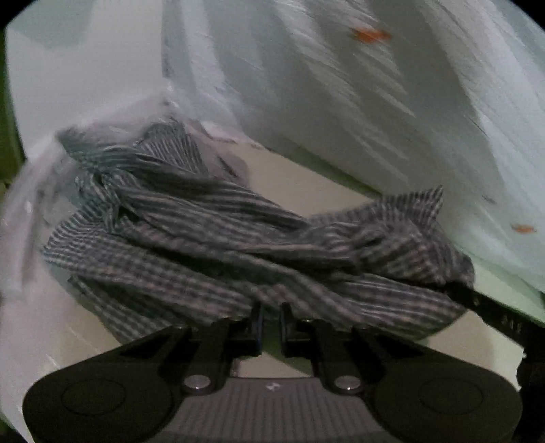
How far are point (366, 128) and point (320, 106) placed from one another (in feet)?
0.308

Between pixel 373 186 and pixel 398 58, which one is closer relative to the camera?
pixel 398 58

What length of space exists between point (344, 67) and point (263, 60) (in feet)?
0.505

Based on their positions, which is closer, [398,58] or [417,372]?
[417,372]

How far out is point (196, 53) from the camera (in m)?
0.421

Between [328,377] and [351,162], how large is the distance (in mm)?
486

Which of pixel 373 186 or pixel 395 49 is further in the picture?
pixel 373 186

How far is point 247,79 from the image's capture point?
16.84 inches

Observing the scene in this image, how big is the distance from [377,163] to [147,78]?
0.536m

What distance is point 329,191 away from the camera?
0.478 metres

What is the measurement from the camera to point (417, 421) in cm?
4.0

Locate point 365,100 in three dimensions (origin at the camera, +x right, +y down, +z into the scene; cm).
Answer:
(15.8, -24.6, 35.3)

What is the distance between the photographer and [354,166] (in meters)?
0.480

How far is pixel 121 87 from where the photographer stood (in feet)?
1.291

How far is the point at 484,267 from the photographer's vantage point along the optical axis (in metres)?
0.424

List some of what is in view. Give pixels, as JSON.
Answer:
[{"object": "clear plastic film", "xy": [31, 210]}, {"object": "crumpled blue-and-white plaid shirt", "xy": [211, 245]}]

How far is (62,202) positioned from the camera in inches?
11.90

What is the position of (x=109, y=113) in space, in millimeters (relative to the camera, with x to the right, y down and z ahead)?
(-325, -270, 388)
